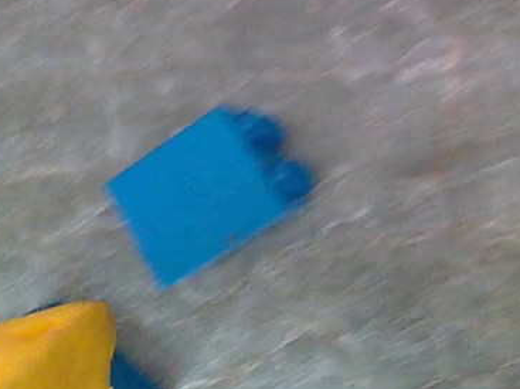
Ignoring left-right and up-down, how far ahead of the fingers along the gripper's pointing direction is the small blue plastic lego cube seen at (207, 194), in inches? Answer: 1.9 in
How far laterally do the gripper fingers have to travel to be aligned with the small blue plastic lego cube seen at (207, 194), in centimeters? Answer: left by 3.0 cm
